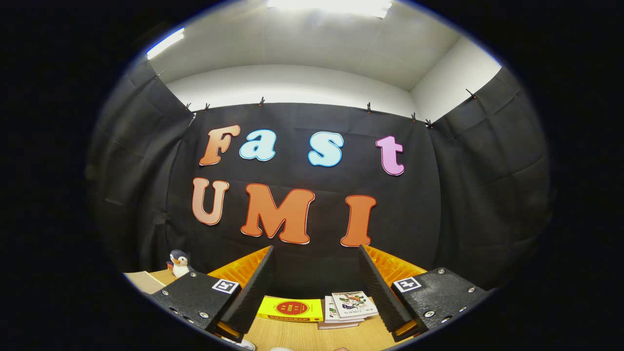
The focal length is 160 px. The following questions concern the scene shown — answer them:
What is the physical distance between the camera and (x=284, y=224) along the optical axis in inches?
29.40

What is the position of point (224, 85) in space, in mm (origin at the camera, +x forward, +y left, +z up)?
(1521, 1280, 1525)

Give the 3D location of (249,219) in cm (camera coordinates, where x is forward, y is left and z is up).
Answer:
(75.1, 35.1, -22.0)

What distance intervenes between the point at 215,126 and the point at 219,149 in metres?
0.27

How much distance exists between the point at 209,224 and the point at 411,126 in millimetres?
1534

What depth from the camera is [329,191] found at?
797 mm

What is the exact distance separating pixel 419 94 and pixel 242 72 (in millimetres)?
2780

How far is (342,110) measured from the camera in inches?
38.99

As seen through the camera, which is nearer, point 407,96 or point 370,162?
point 370,162

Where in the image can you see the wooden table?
(302,336)

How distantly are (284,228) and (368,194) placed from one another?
0.47 m

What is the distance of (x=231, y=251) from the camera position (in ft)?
2.29

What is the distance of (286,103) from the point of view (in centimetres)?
101.2

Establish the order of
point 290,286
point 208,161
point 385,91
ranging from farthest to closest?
1. point 385,91
2. point 208,161
3. point 290,286

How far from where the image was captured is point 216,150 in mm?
886

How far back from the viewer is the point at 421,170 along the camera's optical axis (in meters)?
0.86

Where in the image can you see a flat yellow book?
[291, 309]

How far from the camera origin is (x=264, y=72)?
169.2cm

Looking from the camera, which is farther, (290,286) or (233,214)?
(233,214)
